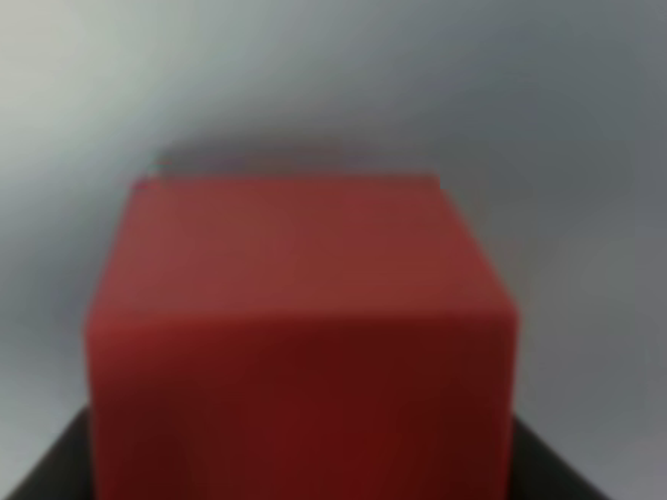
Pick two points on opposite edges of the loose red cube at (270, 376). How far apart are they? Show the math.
Physical size ≈ 4.3 cm
Endpoints: (89, 376), (512, 376)
Size in the image = 512 - 89 = 423 px
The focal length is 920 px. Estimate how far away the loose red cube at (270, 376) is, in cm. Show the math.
Distance = focal length * physical size / size in the image = 920 * 4.3 / 423 = 9.4 cm
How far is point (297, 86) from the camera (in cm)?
12.1
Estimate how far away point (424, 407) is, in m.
0.097
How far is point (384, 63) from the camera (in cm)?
12.1
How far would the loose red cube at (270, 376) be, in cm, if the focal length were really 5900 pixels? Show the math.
Distance = focal length * physical size / size in the image = 5900 * 4.3 / 423 = 60.0 cm
